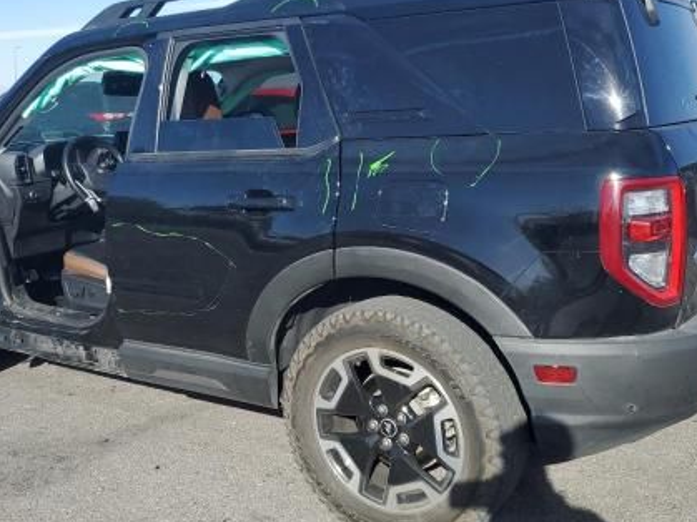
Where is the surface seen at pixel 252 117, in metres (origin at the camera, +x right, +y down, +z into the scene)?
(-0.38, -0.57, 3.16)

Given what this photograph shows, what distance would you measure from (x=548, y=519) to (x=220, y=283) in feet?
4.99

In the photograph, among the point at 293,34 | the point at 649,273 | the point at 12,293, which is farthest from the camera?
the point at 12,293

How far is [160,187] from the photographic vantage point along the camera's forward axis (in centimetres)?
326

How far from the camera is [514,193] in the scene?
8.38 ft

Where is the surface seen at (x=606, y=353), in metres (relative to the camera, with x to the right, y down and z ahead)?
(0.78, 0.28, 2.54)

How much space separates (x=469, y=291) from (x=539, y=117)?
596 millimetres

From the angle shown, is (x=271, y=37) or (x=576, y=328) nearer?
(x=576, y=328)

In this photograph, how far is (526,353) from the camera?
8.55 ft

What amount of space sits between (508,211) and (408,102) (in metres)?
0.55

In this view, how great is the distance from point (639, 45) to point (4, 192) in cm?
330

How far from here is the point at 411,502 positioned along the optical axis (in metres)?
2.89

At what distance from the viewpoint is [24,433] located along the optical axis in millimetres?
3901

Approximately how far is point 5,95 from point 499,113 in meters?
2.49

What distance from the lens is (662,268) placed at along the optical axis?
255 cm

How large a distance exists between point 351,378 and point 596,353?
852 millimetres

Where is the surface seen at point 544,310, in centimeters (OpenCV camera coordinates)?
(60, 15, 256)

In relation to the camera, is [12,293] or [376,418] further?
[12,293]

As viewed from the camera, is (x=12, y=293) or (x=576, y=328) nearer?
(x=576, y=328)

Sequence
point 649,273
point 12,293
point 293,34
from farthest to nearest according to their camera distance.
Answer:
1. point 12,293
2. point 293,34
3. point 649,273

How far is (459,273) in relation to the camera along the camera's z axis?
2.65m

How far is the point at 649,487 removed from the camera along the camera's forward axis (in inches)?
130

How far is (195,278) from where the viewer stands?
3.21 metres
